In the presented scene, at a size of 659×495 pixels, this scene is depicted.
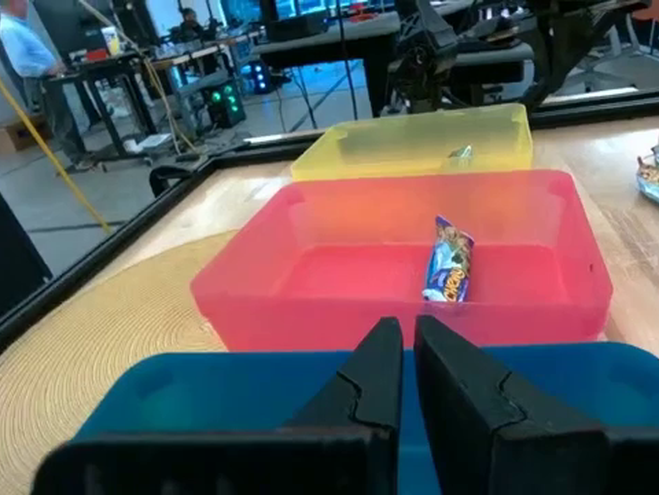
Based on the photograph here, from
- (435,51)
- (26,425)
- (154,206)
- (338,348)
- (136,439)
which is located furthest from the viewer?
(154,206)

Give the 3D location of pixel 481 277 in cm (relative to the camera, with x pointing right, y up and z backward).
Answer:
(12.9, -2.5, -36.9)

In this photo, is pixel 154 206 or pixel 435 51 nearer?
pixel 435 51

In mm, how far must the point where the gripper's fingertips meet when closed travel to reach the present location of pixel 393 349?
25

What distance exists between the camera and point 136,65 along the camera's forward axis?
3959 mm

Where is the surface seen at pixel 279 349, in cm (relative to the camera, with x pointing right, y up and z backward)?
(-3.4, -7.0, -30.6)

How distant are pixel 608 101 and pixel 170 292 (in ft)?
2.223

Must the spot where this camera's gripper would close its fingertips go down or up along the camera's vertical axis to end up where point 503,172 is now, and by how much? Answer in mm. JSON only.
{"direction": "up", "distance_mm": 85}

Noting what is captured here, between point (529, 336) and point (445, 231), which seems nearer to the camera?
point (529, 336)

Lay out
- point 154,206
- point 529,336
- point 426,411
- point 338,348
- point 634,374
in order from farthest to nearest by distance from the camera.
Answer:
1. point 154,206
2. point 338,348
3. point 529,336
4. point 634,374
5. point 426,411

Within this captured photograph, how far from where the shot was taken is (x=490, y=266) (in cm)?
37.8

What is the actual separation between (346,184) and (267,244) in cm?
9.5

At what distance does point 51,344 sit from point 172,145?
4373mm

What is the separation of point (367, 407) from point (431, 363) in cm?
2.8

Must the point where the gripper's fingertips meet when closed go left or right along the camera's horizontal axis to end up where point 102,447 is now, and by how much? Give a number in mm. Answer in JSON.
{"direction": "left", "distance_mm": 36}

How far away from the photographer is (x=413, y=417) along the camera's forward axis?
0.720ft

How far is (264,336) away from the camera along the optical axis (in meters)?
0.301

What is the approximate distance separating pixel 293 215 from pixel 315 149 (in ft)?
0.497

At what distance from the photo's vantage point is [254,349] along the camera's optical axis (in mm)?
315

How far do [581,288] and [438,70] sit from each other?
445 mm

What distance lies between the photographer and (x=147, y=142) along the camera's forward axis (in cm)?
444.6

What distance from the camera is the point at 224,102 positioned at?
14.788ft

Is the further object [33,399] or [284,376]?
[33,399]

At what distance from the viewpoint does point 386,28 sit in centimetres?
103.3

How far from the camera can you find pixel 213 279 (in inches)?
13.07

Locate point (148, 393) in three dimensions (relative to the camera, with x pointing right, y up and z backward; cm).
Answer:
(-9.8, -8.0, -24.9)

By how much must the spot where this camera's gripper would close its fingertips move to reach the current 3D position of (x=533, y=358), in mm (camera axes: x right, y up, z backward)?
(77, -31, -91)
